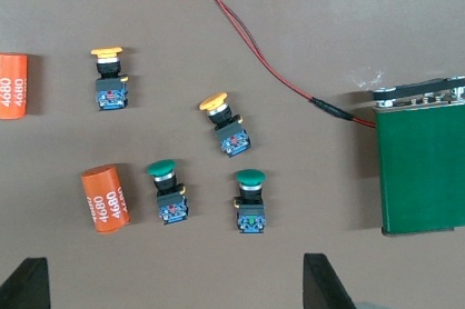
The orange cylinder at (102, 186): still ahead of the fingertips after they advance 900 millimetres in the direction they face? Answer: No
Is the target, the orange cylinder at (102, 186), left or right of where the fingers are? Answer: left
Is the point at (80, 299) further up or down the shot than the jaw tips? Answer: Down
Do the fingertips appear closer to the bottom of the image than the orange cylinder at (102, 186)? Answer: Yes
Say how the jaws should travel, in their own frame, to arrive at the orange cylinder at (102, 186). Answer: Left by 121 millimetres / down by 77 millimetres / forward by 376 millimetres
